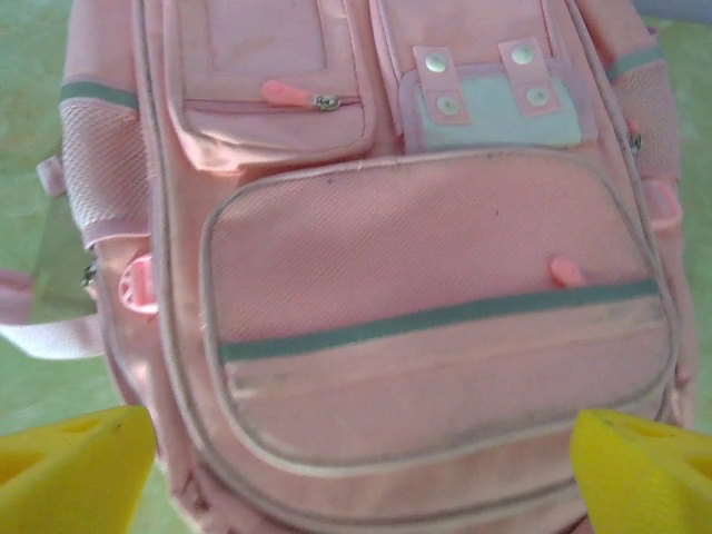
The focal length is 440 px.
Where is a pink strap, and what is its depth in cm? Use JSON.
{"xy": [75, 338], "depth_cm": 24.3}
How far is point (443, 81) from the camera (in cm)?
27.0
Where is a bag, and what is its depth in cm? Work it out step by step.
Position in the image: (379, 225)
Edge pixels: (90, 267), (682, 267)
Size in pixels = 682 - 90 = 592 px
Real size ≈ 33.6 cm
Distance = focal length × real size / size in pixels = 440 × 33.6 / 592 = 25.0 cm
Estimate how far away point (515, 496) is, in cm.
20.5
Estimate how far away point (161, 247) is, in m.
0.218
